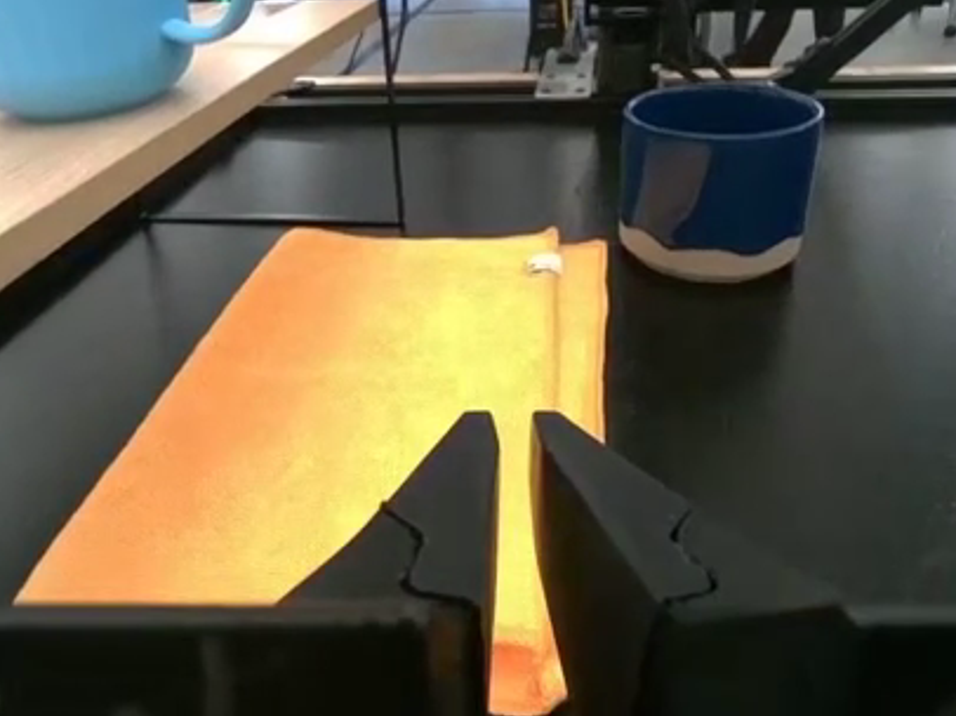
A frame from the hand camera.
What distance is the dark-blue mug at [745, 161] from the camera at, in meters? 0.388 meters
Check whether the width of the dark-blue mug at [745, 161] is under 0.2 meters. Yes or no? yes
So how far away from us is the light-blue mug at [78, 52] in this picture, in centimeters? 24.6 centimeters
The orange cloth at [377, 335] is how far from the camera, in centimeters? 39.0 centimeters
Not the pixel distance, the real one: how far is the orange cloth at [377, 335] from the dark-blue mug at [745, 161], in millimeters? 208 millimeters
